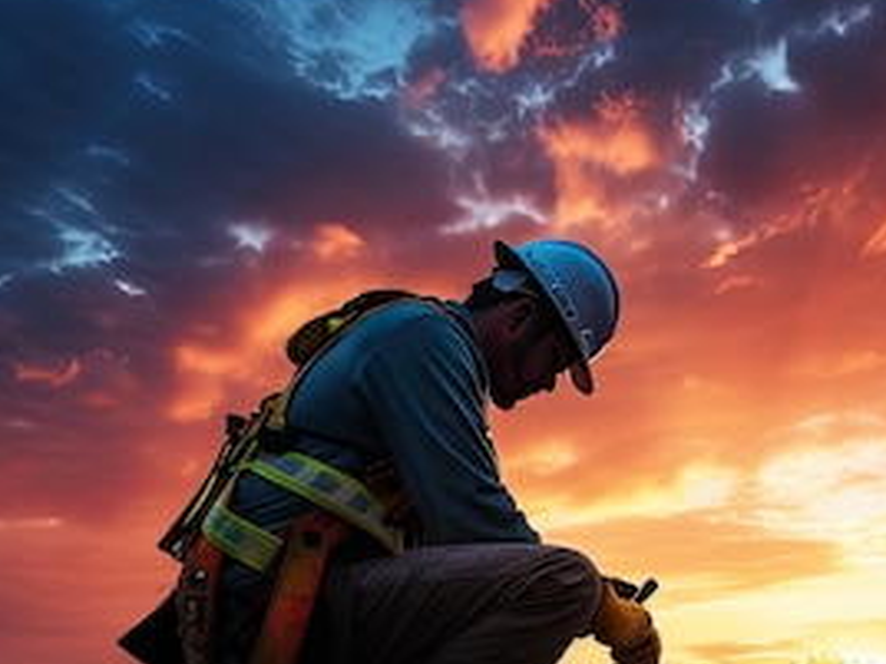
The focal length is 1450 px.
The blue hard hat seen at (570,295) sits 2.4 m from the camera.
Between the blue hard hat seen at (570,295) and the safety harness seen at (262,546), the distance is 0.8 m.
